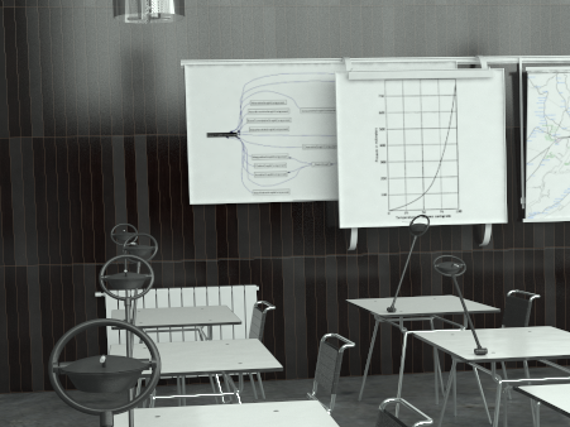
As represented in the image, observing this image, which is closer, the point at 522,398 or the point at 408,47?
the point at 522,398

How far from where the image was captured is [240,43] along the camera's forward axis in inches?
308

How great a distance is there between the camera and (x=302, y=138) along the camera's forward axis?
7.85 metres

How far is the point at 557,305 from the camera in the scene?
322 inches

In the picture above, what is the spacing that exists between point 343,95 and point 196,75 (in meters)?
1.02

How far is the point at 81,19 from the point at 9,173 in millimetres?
1161

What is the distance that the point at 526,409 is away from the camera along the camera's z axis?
263 inches

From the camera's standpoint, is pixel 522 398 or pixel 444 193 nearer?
pixel 522 398

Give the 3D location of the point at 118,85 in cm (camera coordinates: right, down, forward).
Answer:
(-115, -88, 771)

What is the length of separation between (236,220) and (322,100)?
1.03 meters

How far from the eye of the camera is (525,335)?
5.21m

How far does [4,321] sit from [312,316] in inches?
84.3

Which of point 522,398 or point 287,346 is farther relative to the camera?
point 287,346

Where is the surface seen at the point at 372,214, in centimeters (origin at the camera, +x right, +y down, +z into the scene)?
(60, 1, 774)

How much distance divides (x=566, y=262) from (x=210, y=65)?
295 cm

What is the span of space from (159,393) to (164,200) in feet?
4.36

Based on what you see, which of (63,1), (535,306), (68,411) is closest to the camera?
(68,411)

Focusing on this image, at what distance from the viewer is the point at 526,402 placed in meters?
6.92

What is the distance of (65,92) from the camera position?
7.66 meters

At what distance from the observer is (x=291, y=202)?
7.89 metres

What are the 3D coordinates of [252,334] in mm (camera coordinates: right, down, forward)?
(-194, 714, 6600)

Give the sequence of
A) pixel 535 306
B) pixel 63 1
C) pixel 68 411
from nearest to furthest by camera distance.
pixel 68 411 → pixel 63 1 → pixel 535 306

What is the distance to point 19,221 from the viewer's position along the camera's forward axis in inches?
300
